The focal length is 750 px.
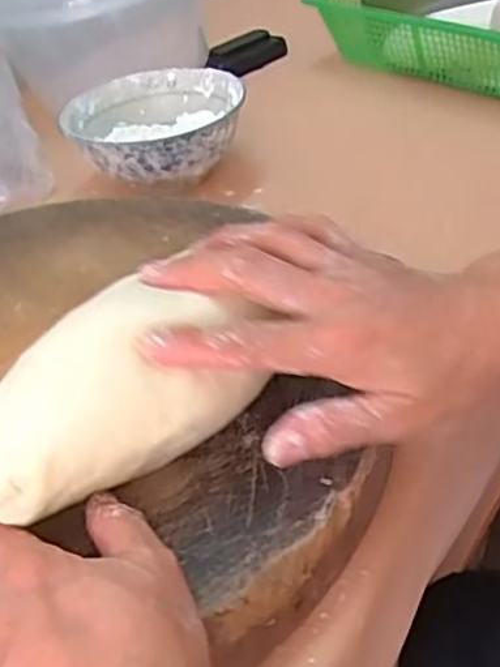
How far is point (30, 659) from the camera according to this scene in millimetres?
247

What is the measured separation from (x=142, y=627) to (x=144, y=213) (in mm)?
326

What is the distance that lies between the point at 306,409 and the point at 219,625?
85mm

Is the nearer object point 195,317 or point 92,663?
point 92,663

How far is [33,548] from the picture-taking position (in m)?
0.275

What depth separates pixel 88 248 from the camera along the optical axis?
48.7cm

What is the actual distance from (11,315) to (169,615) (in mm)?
239

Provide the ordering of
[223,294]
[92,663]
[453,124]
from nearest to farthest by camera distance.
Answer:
[92,663] → [223,294] → [453,124]

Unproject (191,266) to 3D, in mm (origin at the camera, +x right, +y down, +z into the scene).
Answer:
(-24, -28, 316)

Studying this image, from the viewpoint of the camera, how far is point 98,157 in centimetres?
58.0

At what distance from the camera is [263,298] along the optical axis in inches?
12.33

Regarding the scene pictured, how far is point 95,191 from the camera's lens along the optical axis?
63.5 centimetres

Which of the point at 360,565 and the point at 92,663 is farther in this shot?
the point at 360,565

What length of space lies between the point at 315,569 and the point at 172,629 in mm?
70

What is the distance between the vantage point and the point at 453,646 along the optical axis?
52.2cm

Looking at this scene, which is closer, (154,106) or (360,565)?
(360,565)

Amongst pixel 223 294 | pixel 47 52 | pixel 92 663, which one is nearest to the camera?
pixel 92 663

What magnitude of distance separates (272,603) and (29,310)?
9.25 inches

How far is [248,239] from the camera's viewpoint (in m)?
0.327

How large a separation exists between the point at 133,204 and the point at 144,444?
273 mm

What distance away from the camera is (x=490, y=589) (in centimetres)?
54.3

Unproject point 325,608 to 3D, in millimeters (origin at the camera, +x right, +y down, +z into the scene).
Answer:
(32, 115, 318)

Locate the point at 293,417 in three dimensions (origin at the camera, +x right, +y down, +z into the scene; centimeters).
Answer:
(1.7, 3.3, 29.7)
